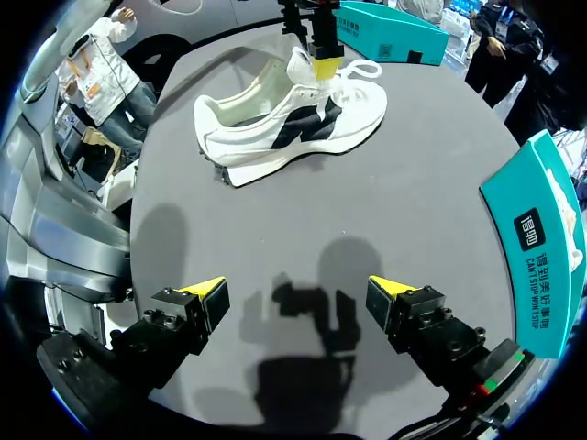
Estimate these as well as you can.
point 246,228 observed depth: 241mm.
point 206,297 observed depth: 78mm.
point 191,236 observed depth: 245mm.
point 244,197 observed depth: 258mm.
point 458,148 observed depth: 255mm.
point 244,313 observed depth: 201mm.
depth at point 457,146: 257mm.
